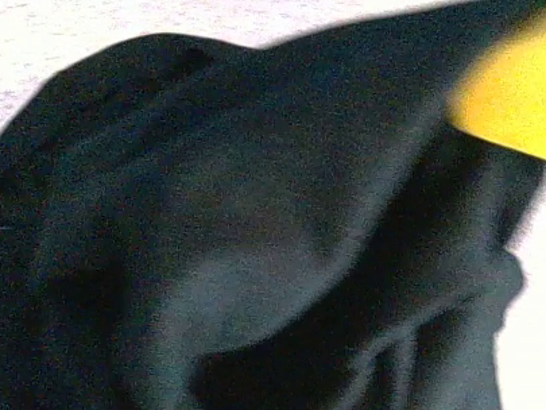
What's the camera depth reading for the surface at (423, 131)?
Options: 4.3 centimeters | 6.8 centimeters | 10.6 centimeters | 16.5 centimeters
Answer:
10.6 centimeters
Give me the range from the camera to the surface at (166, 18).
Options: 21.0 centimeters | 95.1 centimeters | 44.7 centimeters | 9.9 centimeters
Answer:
44.7 centimeters
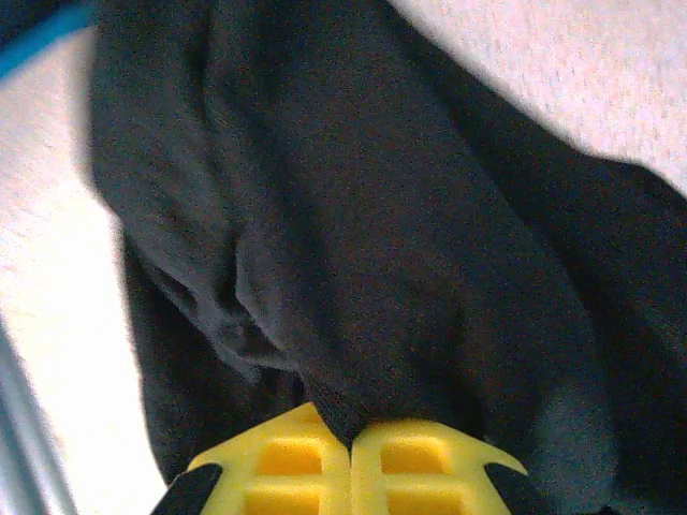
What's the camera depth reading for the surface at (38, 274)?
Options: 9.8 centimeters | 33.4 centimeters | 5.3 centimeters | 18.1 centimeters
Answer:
33.4 centimeters
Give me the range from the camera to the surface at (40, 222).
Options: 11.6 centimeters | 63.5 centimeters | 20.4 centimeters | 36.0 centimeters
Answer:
36.0 centimeters
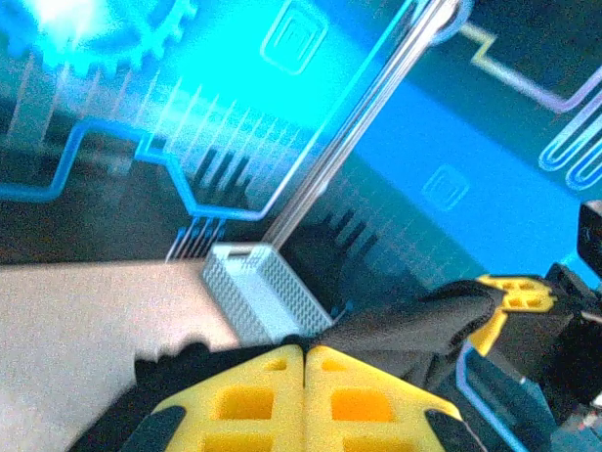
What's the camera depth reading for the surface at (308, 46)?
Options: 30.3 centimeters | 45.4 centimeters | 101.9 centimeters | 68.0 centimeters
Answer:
68.0 centimeters
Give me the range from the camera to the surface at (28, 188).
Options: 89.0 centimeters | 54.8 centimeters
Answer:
54.8 centimeters
